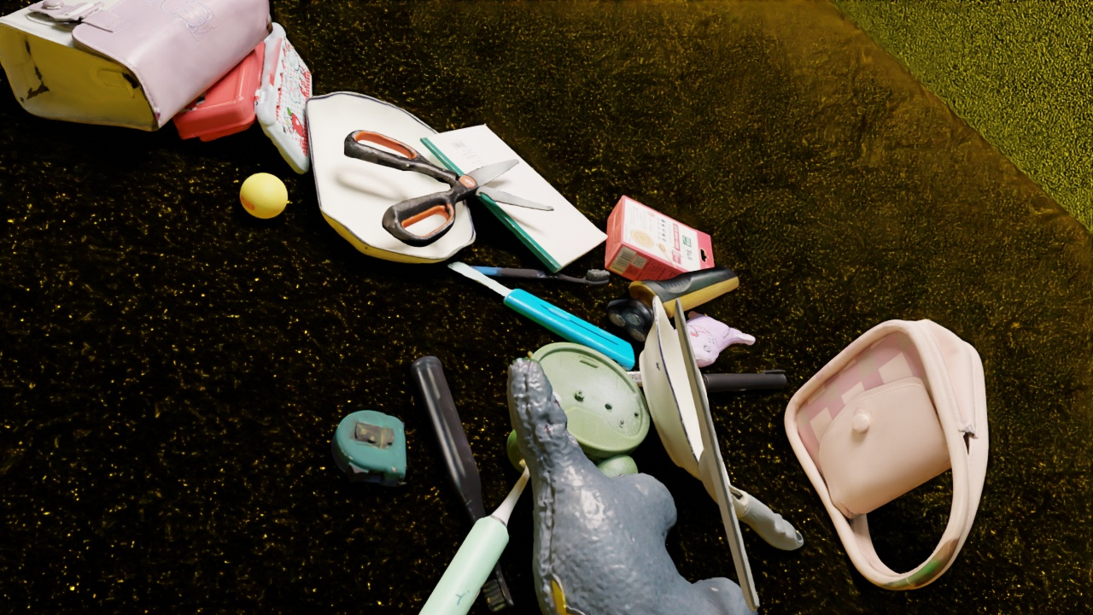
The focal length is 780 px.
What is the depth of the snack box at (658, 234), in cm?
95.3
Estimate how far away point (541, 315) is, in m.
0.78
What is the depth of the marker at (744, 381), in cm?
85.3
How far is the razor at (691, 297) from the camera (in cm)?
85.6
